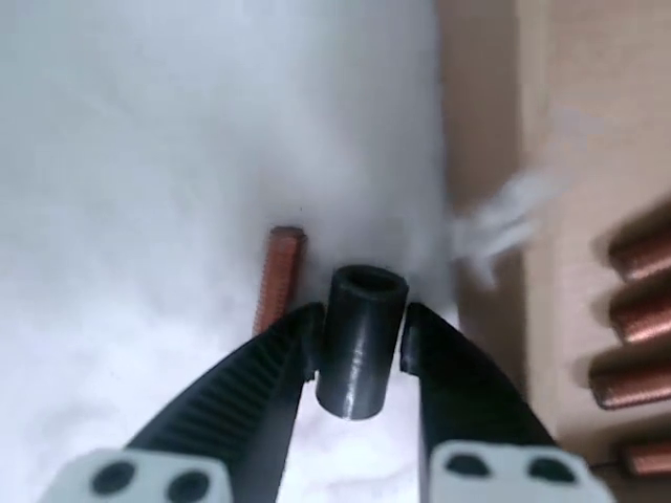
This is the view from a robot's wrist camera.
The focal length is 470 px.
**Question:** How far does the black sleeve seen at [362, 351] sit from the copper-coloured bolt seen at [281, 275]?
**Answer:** Straight line: 27 mm.

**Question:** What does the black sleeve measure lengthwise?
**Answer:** That's around 40 mm.

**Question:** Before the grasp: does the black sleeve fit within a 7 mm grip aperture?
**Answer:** Nope

